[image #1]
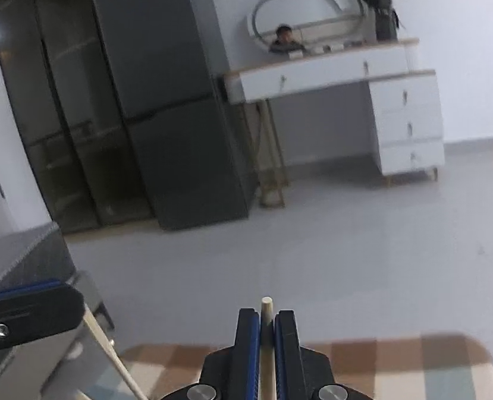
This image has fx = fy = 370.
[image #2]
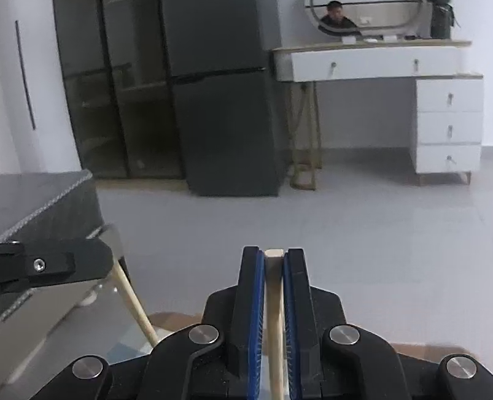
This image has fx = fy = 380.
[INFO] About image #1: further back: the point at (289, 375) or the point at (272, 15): The point at (272, 15).
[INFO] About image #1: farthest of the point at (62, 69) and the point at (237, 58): The point at (237, 58).
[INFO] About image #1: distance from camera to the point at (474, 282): 3 feet.
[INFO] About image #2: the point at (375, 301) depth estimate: 4 feet.
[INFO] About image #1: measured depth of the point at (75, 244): 7 feet.
